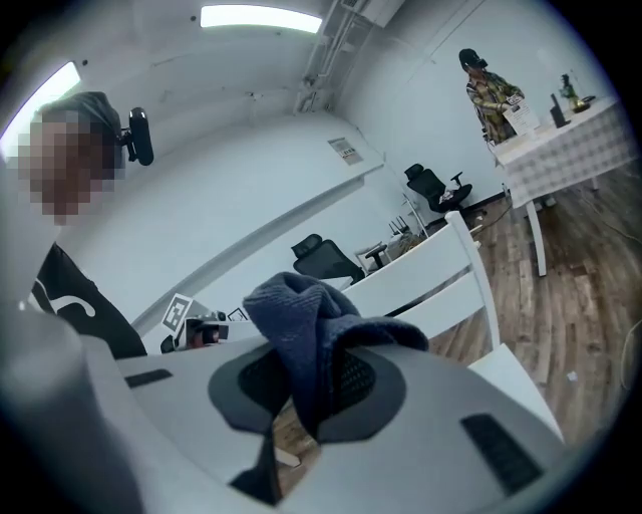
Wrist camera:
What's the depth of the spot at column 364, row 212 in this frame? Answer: 6.8 ft
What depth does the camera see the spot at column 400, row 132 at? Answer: 5.8 ft
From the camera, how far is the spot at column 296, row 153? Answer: 5.8 ft
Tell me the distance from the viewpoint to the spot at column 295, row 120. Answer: 6.2 ft
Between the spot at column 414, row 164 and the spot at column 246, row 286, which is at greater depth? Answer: the spot at column 414, row 164
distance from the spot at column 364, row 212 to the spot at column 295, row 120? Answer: 5.9 ft
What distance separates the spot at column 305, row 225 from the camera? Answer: 5.8 ft
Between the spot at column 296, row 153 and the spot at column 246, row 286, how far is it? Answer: 5.8 ft
